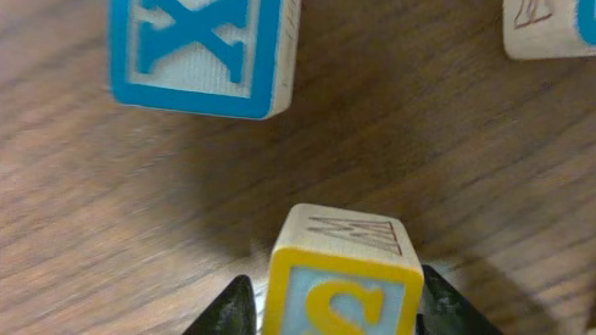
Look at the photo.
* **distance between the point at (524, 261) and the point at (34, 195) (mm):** 135
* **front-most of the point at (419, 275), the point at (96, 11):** point at (419, 275)
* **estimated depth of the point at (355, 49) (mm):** 97
